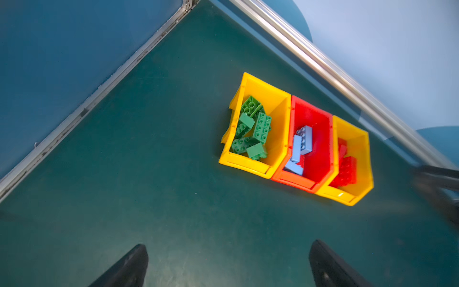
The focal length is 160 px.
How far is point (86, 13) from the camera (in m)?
0.251
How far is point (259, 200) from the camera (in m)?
0.355
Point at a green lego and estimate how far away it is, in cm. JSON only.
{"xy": [257, 151], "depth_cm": 32.6}
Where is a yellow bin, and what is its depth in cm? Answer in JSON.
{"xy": [275, 100], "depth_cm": 36.6}
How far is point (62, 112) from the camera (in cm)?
27.8
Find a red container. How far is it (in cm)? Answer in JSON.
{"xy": [319, 162], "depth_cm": 36.6}
